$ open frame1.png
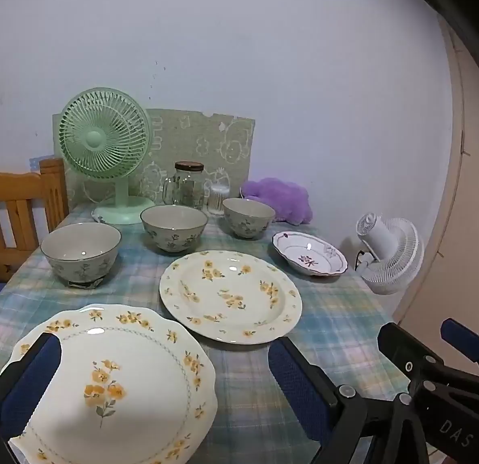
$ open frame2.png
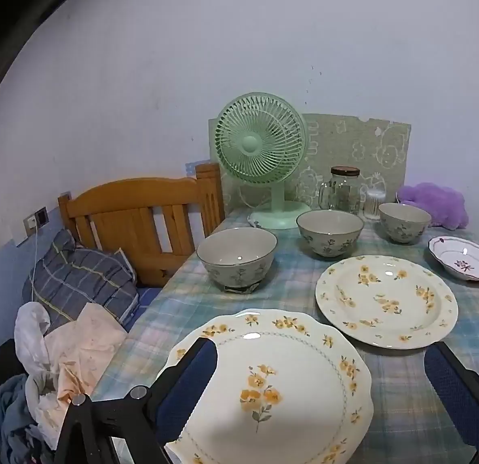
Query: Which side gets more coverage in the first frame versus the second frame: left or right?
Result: right
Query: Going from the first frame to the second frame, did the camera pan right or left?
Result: left
